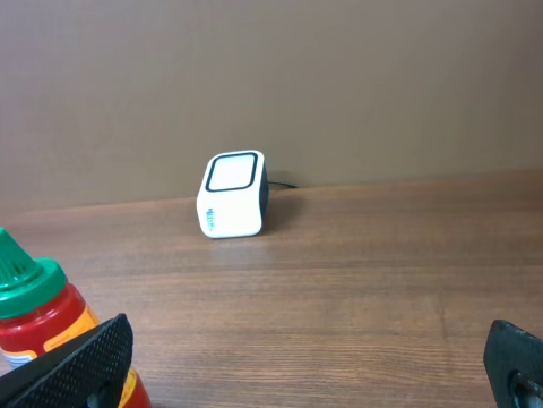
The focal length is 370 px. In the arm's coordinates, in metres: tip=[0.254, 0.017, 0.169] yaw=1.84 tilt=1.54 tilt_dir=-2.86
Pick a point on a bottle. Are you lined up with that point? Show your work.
Bottle: at (36, 311)
Spot straight below the gripper: below the image
Gap right in the image ≈ -0.151 m
Gap up in the image ≈ 0.076 m
Image right, in the arm's axes = (cos(yaw), sin(yaw)) = (cos(1.84), sin(1.84)) = (-0.266, 0.964)
Image up, in the arm's axes = (-sin(yaw), cos(yaw)) = (-0.964, -0.266)
Move = gap right * image right + gap up * image up = -0.151 * (-0.266, 0.964) + 0.076 * (-0.964, -0.266) = (-0.033, -0.166) m
Goal = tip + move = (0.254, 0.017) + (-0.033, -0.166) = (0.221, -0.149) m
Distance to move = sqrt((-0.033)^2 + (-0.166)^2) = 0.169 m
Lined up (within 0.02 m)? 0.169 >= 0.02, so no
